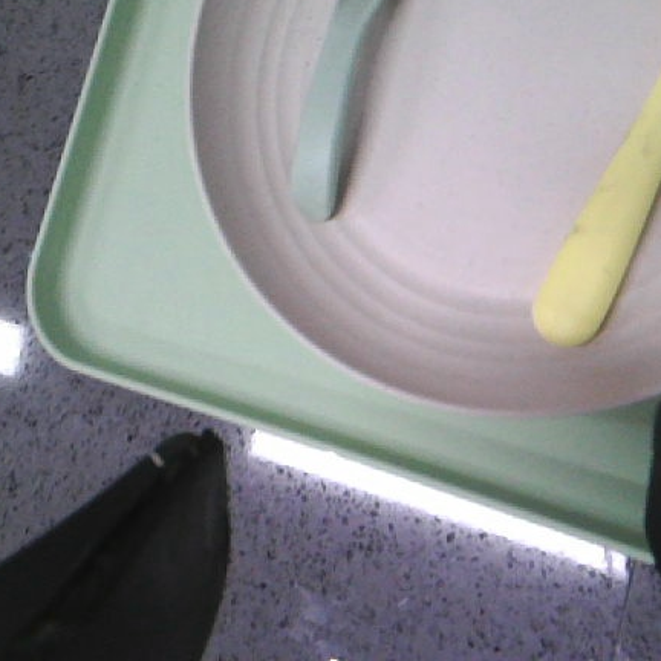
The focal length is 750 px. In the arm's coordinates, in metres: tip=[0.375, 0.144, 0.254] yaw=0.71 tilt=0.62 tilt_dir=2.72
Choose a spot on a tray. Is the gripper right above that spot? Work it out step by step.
Tray: at (133, 279)
Spot straight below the gripper: (555, 451)
Offset right in the picture: about -0.158 m
Offset up in the picture: about 0.066 m
Picture right, in the arm's axes = (cos(yaw), sin(yaw)) = (cos(0.71), sin(0.71)) = (0.758, 0.652)
Picture up, in the arm's axes = (-sin(yaw), cos(yaw)) = (-0.652, 0.758)
Move = offset right * picture right + offset up * picture up = -0.158 * (0.758, 0.652) + 0.066 * (-0.652, 0.758) = (-0.163, -0.053) m
Target = tip + move = (0.375, 0.144) + (-0.163, -0.053) = (0.212, 0.091) m
Length of the move = sqrt((-0.163)^2 + (-0.053)^2) = 0.171 m
Lined up (within 0.02 m)? 0.171 >= 0.02, so no
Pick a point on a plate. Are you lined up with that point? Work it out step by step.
Plate: at (545, 187)
Spot straight below the gripper: (555, 451)
Offset right in the picture: about 0.002 m
Offset up in the picture: about 0.087 m
Picture right, in the arm's axes = (cos(yaw), sin(yaw)) = (cos(0.71), sin(0.71)) = (0.758, 0.652)
Picture up, in the arm's axes = (-sin(yaw), cos(yaw)) = (-0.652, 0.758)
Move = offset right * picture right + offset up * picture up = 0.002 * (0.758, 0.652) + 0.087 * (-0.652, 0.758) = (-0.055, 0.067) m
Target = tip + move = (0.375, 0.144) + (-0.055, 0.067) = (0.320, 0.211) m
Length of the move = sqrt((-0.055)^2 + 0.067^2) = 0.087 m
Lined up (within 0.02 m)? 0.087 >= 0.02, so no
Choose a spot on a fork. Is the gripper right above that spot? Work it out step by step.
Fork: at (654, 158)
Spot straight below the gripper: (555, 451)
Offset right in the picture: about 0.037 m
Offset up in the picture: about 0.089 m
Picture right, in the arm's axes = (cos(yaw), sin(yaw)) = (cos(0.71), sin(0.71)) = (0.758, 0.652)
Picture up, in the arm's axes = (-sin(yaw), cos(yaw)) = (-0.652, 0.758)
Move = offset right * picture right + offset up * picture up = 0.037 * (0.758, 0.652) + 0.089 * (-0.652, 0.758) = (-0.030, 0.092) m
Target = tip + move = (0.375, 0.144) + (-0.030, 0.092) = (0.345, 0.236) m
Length of the move = sqrt((-0.030)^2 + 0.092^2) = 0.097 m
Lined up (within 0.02 m)? 0.097 >= 0.02, so no
